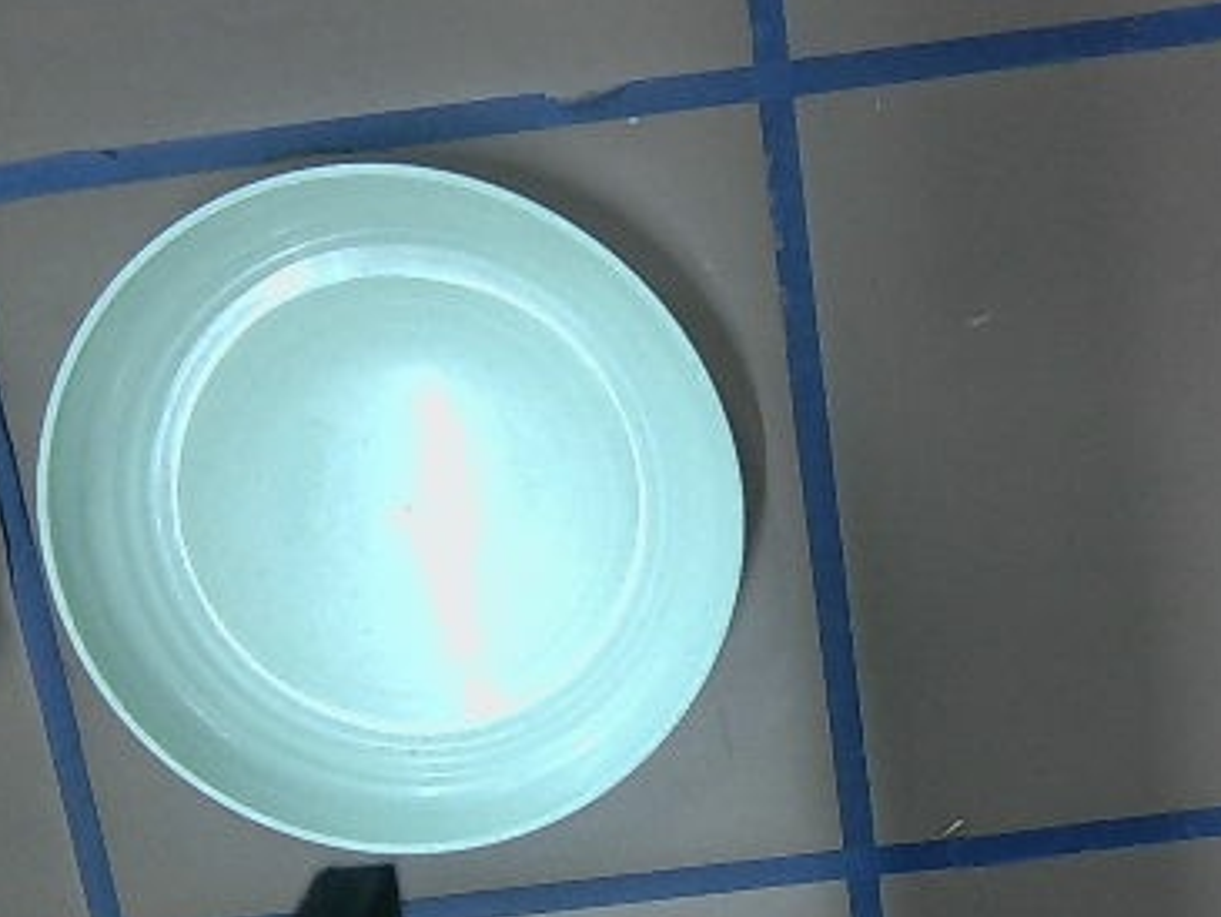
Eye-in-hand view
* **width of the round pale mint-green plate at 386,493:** 19.8 centimeters
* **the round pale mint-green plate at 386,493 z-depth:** 45.5 centimeters
